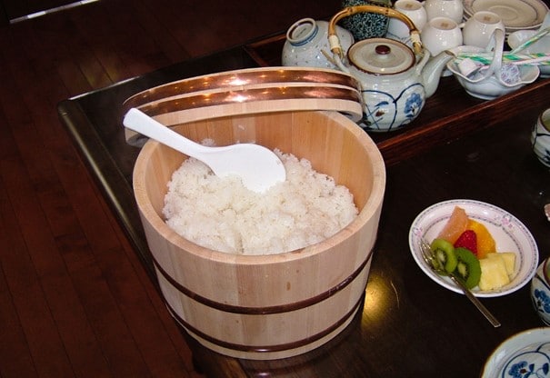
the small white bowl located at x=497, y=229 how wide The breadth of the small white bowl located at x=497, y=229 is about 15.3 cm.
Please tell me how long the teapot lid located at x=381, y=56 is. The overall length of the teapot lid located at x=381, y=56 works out to 8.8 cm.
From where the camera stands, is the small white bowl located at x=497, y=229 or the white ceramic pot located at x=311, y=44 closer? Between the small white bowl located at x=497, y=229 and the white ceramic pot located at x=311, y=44, the lens is nearest to the small white bowl.
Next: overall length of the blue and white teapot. The longest measurement of the blue and white teapot is around 16.8 cm.
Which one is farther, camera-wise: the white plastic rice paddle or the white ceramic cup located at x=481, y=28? Between the white plastic rice paddle and the white ceramic cup located at x=481, y=28, the one lying at greater depth is the white ceramic cup.
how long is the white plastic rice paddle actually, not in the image The span of the white plastic rice paddle along its longest direction is 19.2 cm.
